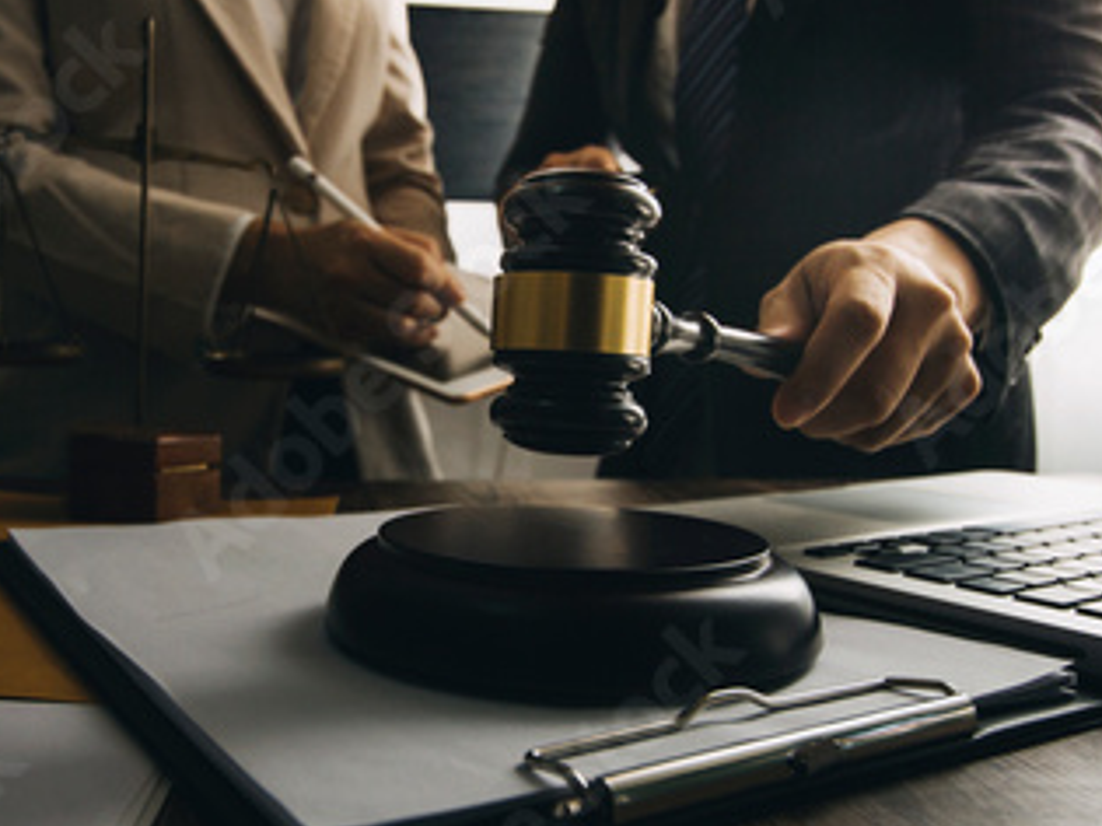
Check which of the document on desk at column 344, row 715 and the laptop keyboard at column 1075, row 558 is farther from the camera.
the laptop keyboard
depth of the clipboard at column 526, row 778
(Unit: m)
0.223 m
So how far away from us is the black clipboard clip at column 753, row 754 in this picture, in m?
0.234 m
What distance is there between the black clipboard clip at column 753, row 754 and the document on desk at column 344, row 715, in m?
0.084 m
